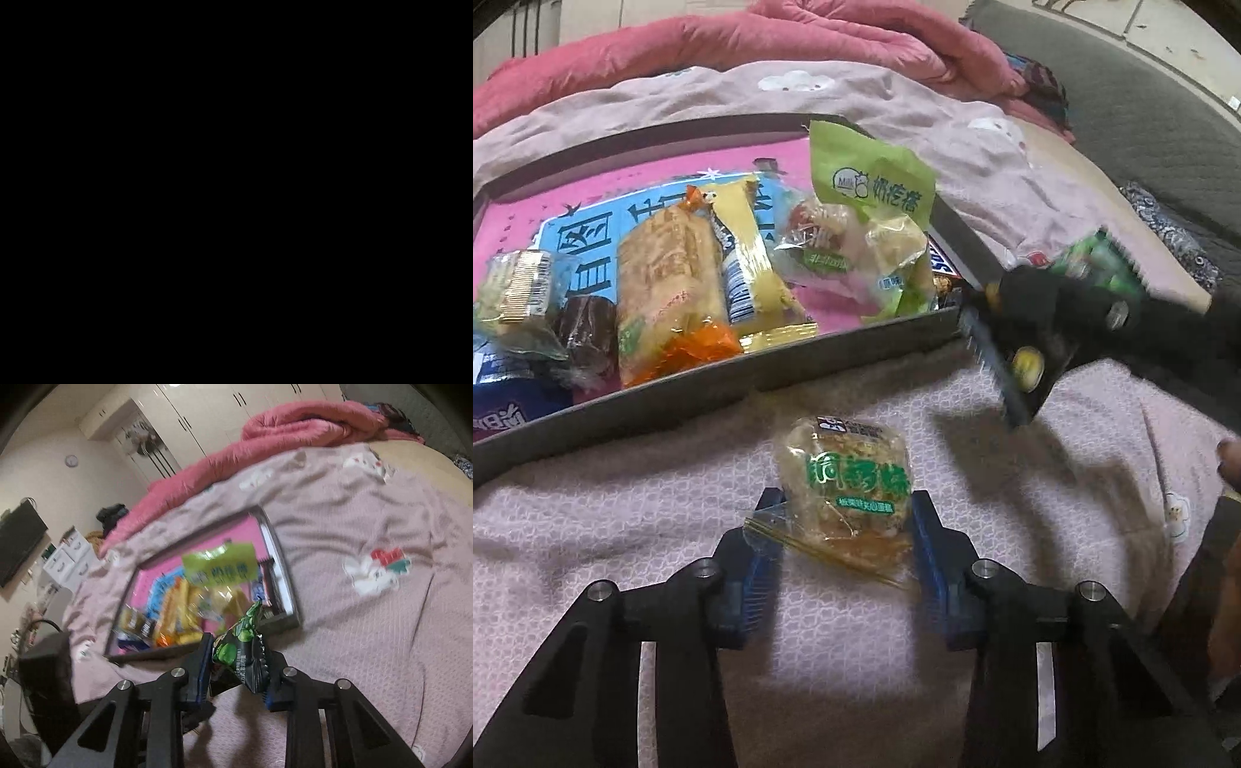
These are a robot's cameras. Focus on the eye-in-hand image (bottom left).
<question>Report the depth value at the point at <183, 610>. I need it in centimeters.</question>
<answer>20.6 centimeters.</answer>
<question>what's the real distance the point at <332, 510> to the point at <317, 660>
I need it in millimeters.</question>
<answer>208 millimeters.</answer>
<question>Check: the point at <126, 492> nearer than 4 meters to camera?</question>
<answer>Yes.</answer>
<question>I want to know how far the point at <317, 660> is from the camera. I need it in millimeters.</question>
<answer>131 millimeters.</answer>
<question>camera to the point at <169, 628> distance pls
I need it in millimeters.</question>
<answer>201 millimeters.</answer>
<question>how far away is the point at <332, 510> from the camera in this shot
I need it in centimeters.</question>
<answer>21.7 centimeters.</answer>
